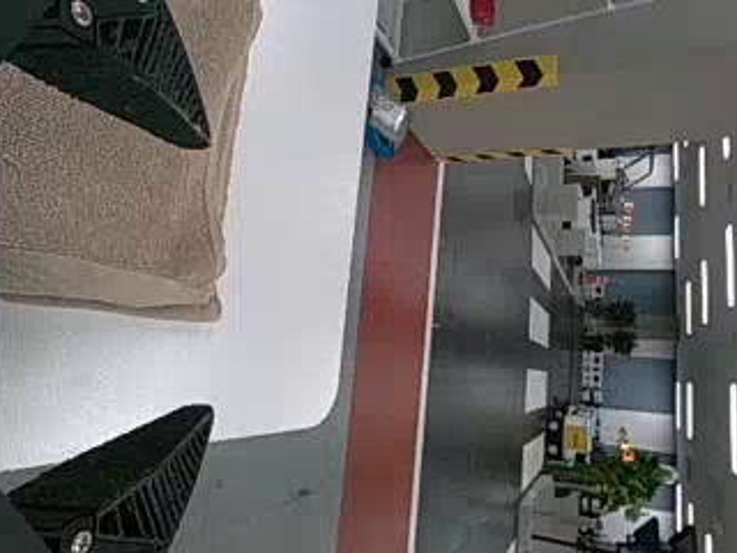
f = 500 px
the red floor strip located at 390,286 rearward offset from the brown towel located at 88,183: 2.2 m.
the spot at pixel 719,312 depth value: 7.8 m.
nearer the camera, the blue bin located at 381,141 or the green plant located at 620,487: The blue bin.
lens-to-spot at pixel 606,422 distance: 13.3 m.
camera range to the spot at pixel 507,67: 2.1 m.
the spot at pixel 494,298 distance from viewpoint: 4.6 m.
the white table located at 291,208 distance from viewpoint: 0.4 m.
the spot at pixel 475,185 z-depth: 3.9 m.
